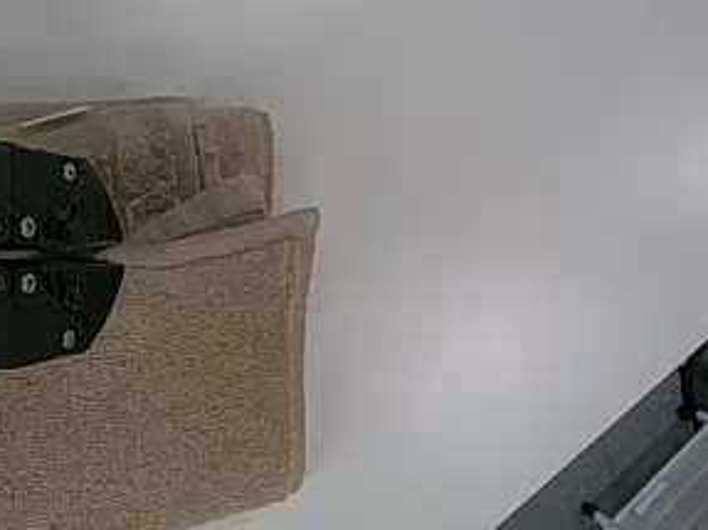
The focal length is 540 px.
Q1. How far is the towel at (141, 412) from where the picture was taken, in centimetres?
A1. About 22.7 cm.

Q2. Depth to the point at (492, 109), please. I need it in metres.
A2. About 0.368 m.

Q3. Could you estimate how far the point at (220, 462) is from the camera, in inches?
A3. About 10.1 in.

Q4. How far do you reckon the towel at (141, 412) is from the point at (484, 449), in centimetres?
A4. About 25.6 cm.

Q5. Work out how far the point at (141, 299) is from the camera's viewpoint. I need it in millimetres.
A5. About 211 mm.

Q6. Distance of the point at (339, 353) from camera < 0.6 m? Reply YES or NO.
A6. YES.

